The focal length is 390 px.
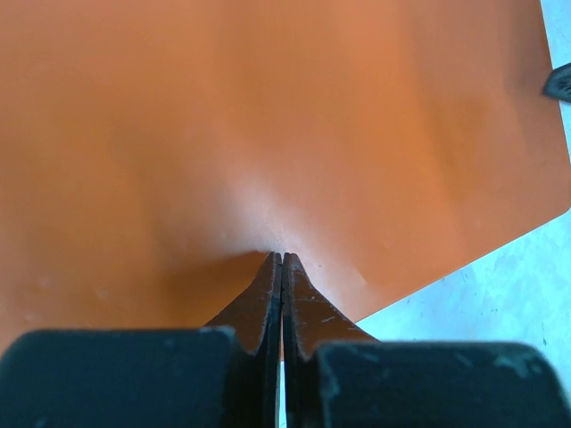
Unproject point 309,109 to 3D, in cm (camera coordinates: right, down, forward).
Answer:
(1.0, -4.3, 16.0)

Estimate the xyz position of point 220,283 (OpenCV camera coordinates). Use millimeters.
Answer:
(-24, 26, 145)

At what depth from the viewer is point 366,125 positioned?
0.171 metres

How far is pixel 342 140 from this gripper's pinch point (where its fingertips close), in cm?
6.0

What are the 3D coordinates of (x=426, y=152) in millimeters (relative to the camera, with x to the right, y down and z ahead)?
(67, -29, 185)

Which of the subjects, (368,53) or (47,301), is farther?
(368,53)

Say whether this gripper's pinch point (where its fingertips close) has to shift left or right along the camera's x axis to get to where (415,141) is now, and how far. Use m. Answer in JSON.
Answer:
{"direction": "right", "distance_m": 0.063}

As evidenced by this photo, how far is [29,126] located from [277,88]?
0.088 metres

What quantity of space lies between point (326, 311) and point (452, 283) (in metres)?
0.236

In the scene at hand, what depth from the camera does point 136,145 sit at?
0.133 meters

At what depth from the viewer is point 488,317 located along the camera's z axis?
0.312 m

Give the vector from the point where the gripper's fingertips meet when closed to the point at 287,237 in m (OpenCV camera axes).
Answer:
(0.002, -0.010, 0.006)

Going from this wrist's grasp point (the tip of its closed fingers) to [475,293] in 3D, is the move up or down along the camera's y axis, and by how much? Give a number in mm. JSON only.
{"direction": "down", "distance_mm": 44}

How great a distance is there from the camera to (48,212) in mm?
122

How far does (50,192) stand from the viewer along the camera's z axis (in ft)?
0.402

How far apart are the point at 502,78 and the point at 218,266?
18.0 cm

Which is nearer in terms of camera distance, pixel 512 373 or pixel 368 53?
pixel 512 373

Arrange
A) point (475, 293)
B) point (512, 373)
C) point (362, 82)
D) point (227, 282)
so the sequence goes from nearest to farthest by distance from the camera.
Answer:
point (512, 373) < point (227, 282) < point (362, 82) < point (475, 293)

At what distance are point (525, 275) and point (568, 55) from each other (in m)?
0.219

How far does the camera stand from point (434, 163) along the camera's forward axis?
187 millimetres

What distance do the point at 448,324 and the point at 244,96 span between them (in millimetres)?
237

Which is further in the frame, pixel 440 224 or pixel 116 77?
pixel 440 224

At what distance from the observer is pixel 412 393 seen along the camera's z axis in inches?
1.53

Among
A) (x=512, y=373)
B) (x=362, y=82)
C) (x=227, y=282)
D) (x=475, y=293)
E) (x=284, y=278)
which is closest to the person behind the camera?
(x=512, y=373)

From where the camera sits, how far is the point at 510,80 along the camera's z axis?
209 millimetres

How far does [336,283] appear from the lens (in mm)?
164
